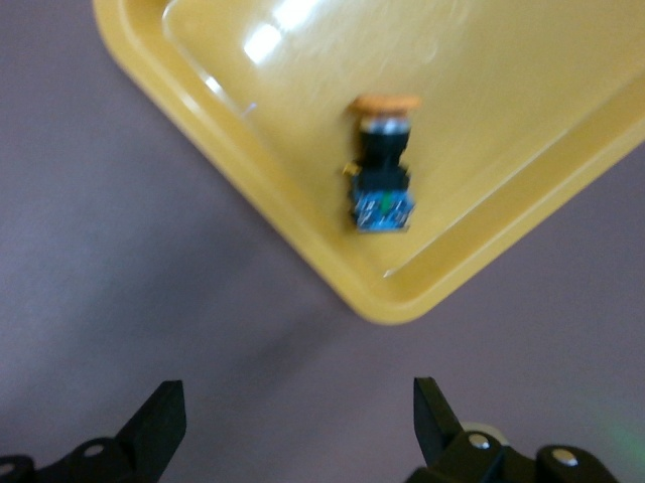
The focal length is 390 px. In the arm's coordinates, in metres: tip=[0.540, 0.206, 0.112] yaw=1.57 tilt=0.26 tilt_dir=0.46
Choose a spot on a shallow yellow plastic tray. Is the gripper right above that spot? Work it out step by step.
Shallow yellow plastic tray: pixel (525, 121)
Going straight down, the gripper lands at: (287, 273)
Gap right in the image: about 0.164 m
Gap up in the image: about 0.098 m
Image right, in the arm's axes = (cos(yaw), sin(yaw)) = (cos(1.57), sin(1.57)) = (0.001, 1.000)
Image up, in the arm's axes = (-sin(yaw), cos(yaw)) = (-1.000, 0.001)
Move = gap right * image right + gap up * image up = 0.164 * (0.001, 1.000) + 0.098 * (-1.000, 0.001) = (-0.098, 0.164) m
Target = tip + move = (0.540, 0.206) + (-0.098, 0.164) = (0.442, 0.370) m
Length of the move = sqrt((-0.098)^2 + 0.164^2) = 0.191 m
Lined up (within 0.02 m)? 0.191 >= 0.02, so no
